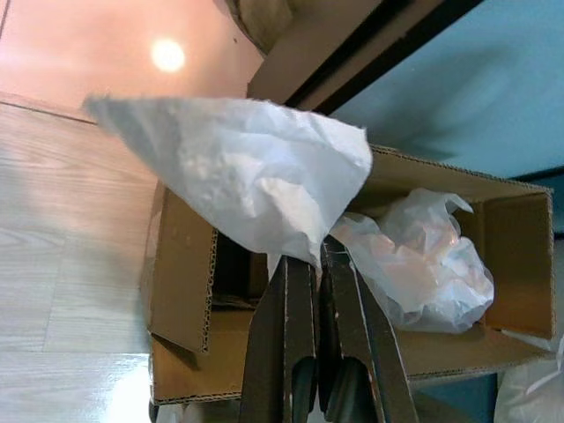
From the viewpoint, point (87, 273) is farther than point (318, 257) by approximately 51.8 cm.
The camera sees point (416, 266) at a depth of 34.5 cm.
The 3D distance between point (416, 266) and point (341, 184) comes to 28.7 cm.
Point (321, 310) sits 7.7 cm from the camera.
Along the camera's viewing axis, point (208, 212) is 8.6 cm out.
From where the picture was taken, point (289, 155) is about 8.4 cm away.
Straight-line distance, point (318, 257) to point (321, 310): 1.2 cm.
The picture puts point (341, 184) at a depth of 8.8 cm.
